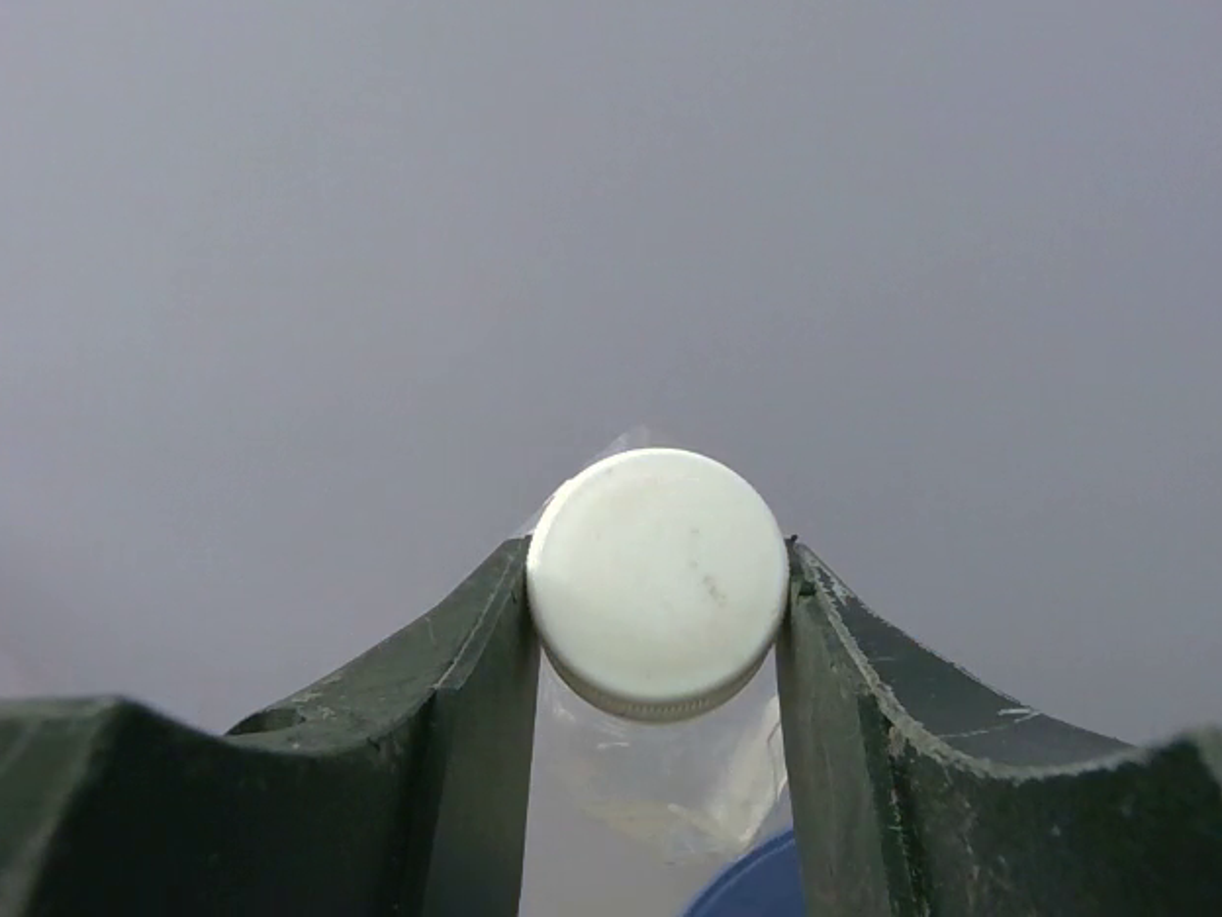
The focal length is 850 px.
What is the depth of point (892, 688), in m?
0.085
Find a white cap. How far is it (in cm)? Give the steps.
Position in the image: (655, 559)
Endpoints: (657, 449), (657, 720)
Span in the image = 720 − 449 = 271 px
True span ≈ 4.2 cm
Depth = focal length × true span / span in the image = 850 × 4.2 / 271 = 13.2 cm
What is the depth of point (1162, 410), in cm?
57.0
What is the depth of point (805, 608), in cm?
11.9
